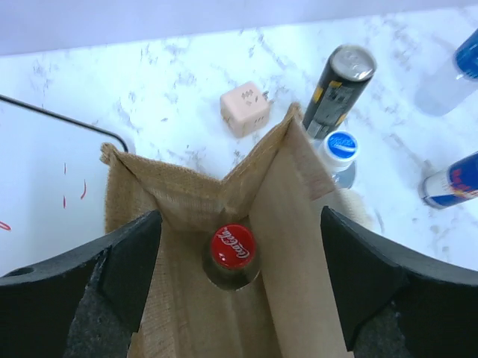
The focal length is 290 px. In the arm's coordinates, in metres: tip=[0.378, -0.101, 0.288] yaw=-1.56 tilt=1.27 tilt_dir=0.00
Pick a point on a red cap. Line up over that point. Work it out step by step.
Red cap: at (233, 242)
Spot straight below the gripper: (238, 228)
Gap right in the picture: about -0.004 m
Gap up in the picture: about -0.008 m
Picture right, in the arm's axes = (cos(yaw), sin(yaw)) = (cos(-1.56), sin(-1.56)) = (0.011, -1.000)
Picture up, in the arm's axes = (-sin(yaw), cos(yaw)) = (1.000, 0.011)
Move = gap right * picture right + gap up * picture up = -0.004 * (0.011, -1.000) + (-0.008) * (1.000, 0.011) = (-0.008, 0.004) m
New position = tip + move = (0.378, -0.101) + (-0.008, 0.004) = (0.370, -0.097) m
Length of the move = sqrt((-0.008)^2 + 0.004^2) = 0.009 m
Lined up to begin with (within 0.02 m)? 0.009 < 0.02, so yes
